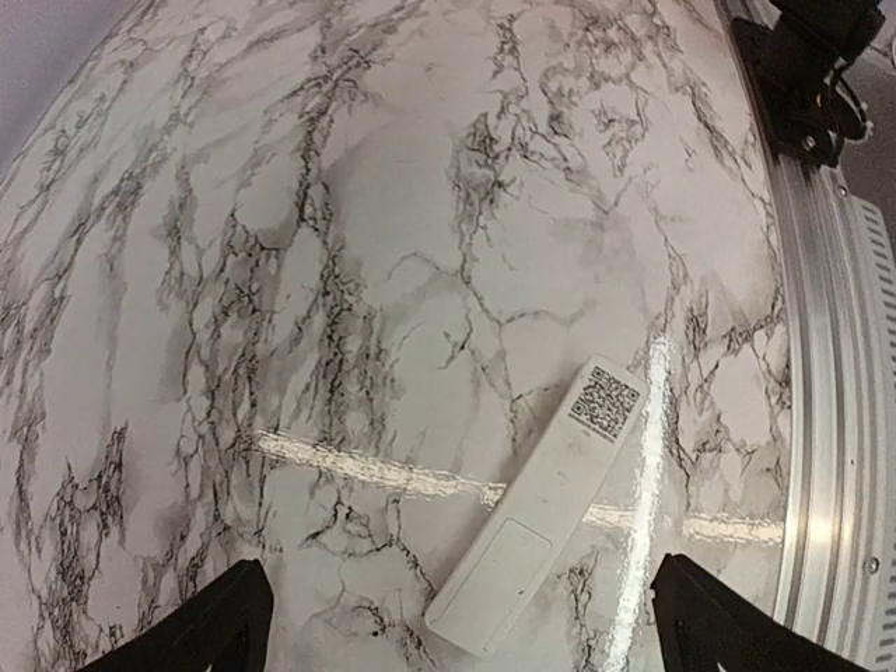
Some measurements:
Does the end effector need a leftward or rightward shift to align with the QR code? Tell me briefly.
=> Right, no doubt.
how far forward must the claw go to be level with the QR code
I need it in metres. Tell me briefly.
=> Estimated 0.118 meters.
